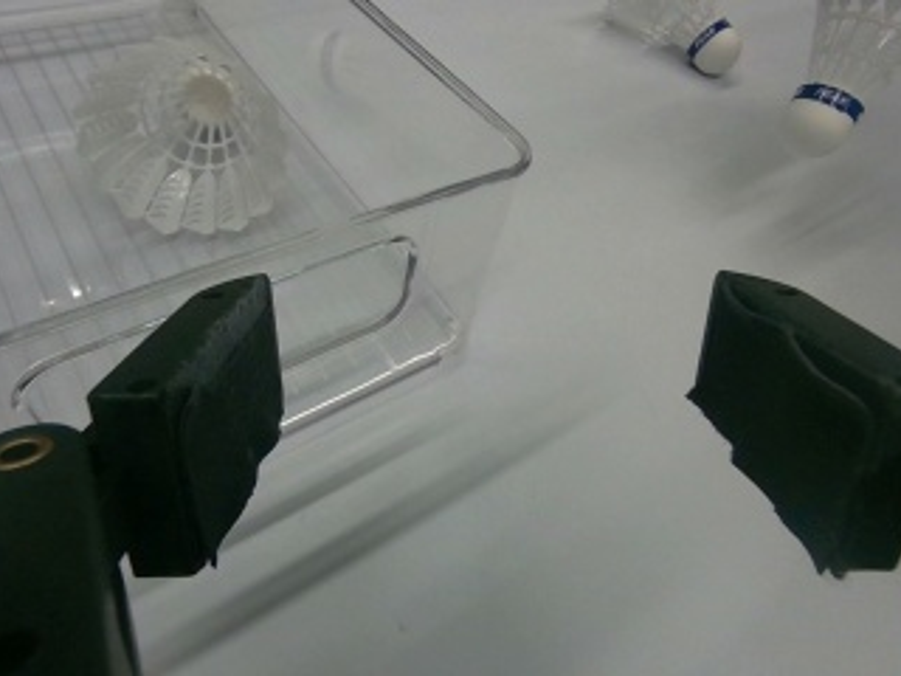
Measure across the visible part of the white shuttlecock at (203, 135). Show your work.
Physical size ~ 7.2 cm
Opposite edges: (77, 135), (280, 135)
Size in the image = 280 - 77 = 203 px
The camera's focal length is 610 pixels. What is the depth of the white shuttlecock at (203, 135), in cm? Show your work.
Distance from the camera = focal length * physical size / size in the image = 610 * 7.2 / 203 = 21.6 cm
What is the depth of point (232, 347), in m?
0.084
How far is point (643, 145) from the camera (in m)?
0.303
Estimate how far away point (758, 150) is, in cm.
31.8
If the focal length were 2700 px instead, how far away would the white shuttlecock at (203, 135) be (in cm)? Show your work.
Distance from the camera = focal length * physical size / size in the image = 2700 * 7.2 / 203 = 95.8 cm
